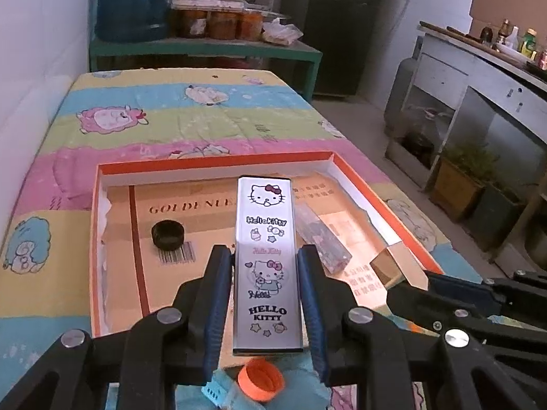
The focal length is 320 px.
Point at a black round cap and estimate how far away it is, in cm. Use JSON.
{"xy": [169, 234], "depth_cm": 27.6}
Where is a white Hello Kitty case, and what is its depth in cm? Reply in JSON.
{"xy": [268, 314], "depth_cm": 10.8}
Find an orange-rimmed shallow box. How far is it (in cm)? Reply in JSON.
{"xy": [134, 279], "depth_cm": 24.0}
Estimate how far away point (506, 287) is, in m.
0.133
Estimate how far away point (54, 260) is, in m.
0.237
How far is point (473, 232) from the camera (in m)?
1.183
